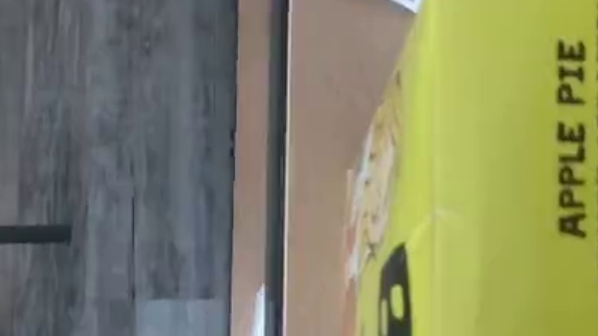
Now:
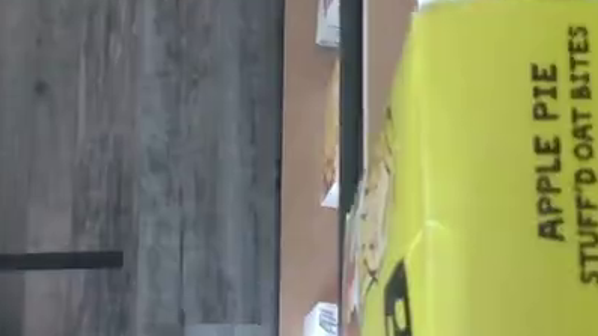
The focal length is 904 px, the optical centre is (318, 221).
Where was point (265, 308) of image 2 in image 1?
[219, 282]
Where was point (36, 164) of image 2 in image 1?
out of view
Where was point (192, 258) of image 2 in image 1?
[143, 232]
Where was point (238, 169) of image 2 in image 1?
[191, 141]
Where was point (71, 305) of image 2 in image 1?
[18, 279]
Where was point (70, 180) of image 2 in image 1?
[16, 150]
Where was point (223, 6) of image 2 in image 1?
out of view
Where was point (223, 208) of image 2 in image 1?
[176, 181]
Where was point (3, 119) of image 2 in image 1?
out of view
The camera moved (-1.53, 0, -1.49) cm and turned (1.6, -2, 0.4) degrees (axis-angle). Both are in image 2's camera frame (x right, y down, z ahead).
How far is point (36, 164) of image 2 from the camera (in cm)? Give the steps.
In image 1: out of view, so can't triangulate
Estimated depth ~ 101.5 cm
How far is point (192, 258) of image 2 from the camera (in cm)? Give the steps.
In image 1: (143, 232)
Lens distortion: small
Corrected for the turn = (143, 232) rotated by (-1.6, 2, -0.4) degrees = (176, 258)
Shift in x = 176 - 192 = -16 px
Pixels from centre = 176 - 318 = -142 px
Depth = (focal length * move right - pixels from centre * move ahead) / shift = (904 * (-1.53) - (-142) * (-1.49)) / (-16) = (-1383.12 - 211.58) / (-16) = -1594.7 / (-16) = 99.7 cm
